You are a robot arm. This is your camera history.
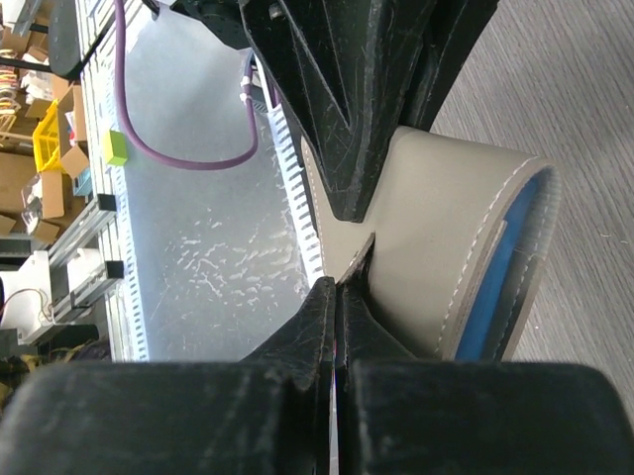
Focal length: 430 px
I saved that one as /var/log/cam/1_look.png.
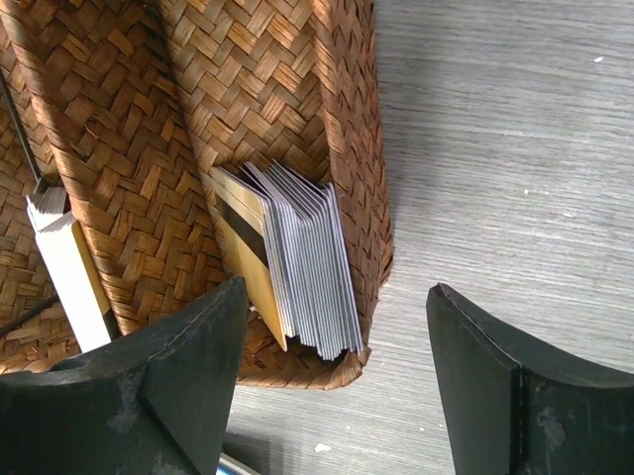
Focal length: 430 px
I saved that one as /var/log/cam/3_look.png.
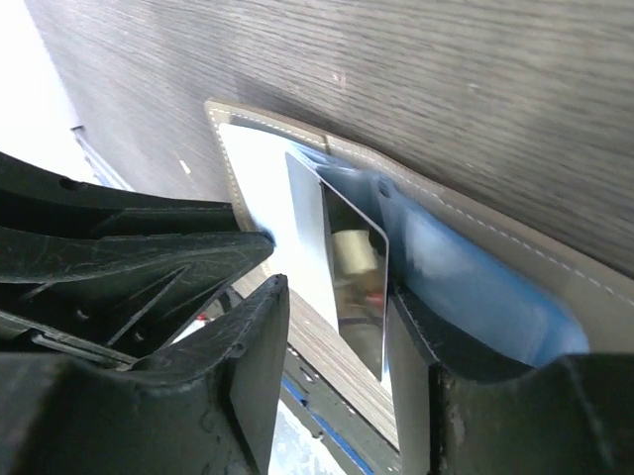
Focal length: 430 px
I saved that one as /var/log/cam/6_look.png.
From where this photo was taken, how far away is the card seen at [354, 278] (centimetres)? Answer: I'd estimate 14.7 centimetres.
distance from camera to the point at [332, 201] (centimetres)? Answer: I'd say 13.8 centimetres.
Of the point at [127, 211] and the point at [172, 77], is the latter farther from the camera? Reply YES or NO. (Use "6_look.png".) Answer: YES
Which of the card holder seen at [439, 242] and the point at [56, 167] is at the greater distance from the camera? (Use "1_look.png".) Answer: The more distant is the point at [56, 167].
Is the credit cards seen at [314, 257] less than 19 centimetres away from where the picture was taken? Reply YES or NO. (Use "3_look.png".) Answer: YES
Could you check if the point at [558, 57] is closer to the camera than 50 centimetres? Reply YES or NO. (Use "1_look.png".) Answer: YES
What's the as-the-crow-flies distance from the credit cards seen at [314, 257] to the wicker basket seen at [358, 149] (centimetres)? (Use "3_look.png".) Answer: Around 3.9 centimetres.
